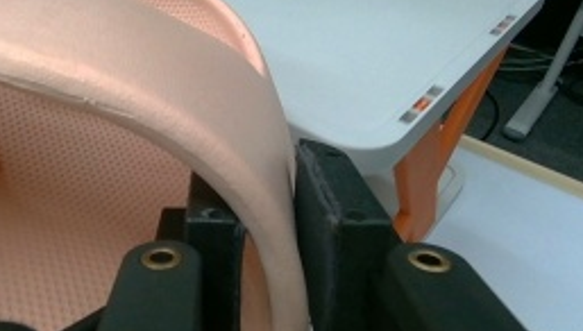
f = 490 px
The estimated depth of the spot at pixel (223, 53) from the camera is 0.108 m.
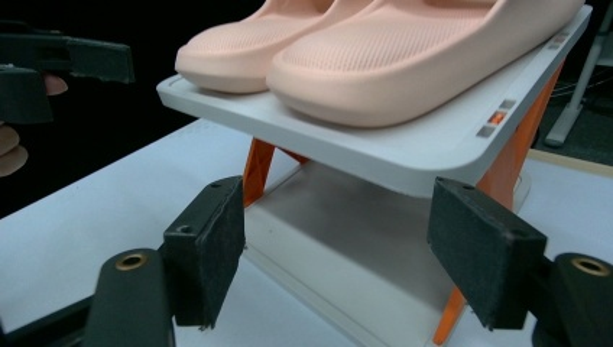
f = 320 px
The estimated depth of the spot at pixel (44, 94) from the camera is 0.143 m.
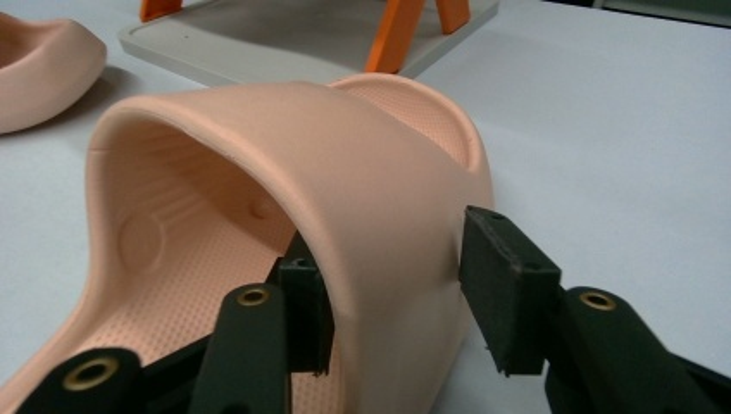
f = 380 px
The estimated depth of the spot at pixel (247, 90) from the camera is 0.094 m.
